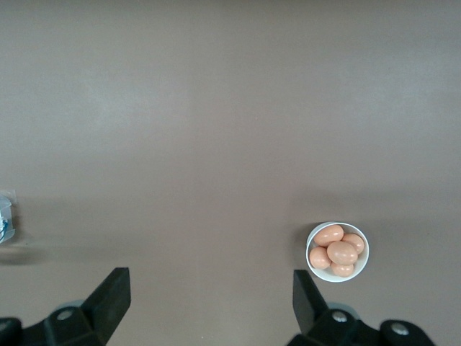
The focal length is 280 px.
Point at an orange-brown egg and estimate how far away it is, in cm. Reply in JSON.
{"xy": [319, 259], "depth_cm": 52.7}
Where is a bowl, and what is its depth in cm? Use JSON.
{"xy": [325, 274], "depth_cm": 53.9}
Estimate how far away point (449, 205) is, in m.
0.556
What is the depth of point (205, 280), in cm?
59.2
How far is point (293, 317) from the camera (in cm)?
59.8
